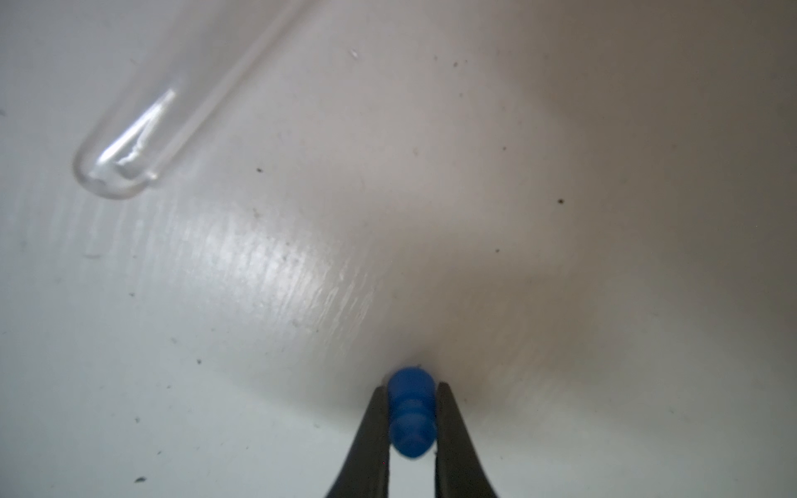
> Determine how far the end effector tips are from the blue stopper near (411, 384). (in inches) Leave out the unit.
0.3
> If the gripper were to line up with the test tube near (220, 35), would it shift left or right?
left
> How far in the gripper's pointing direction does the test tube lie beyond the fingertips? (in inches) Leave out the unit.
0.8
> In the gripper's own coordinates, how far up or down is the test tube from its approach axis? (in inches)
up 3.9
